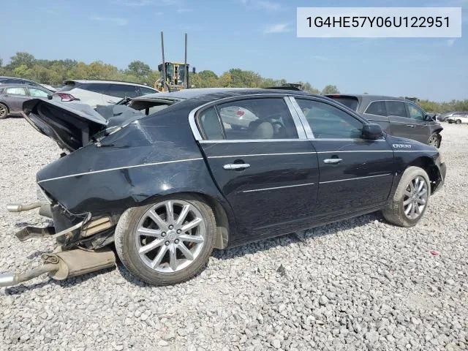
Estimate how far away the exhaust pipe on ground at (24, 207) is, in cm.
342.8
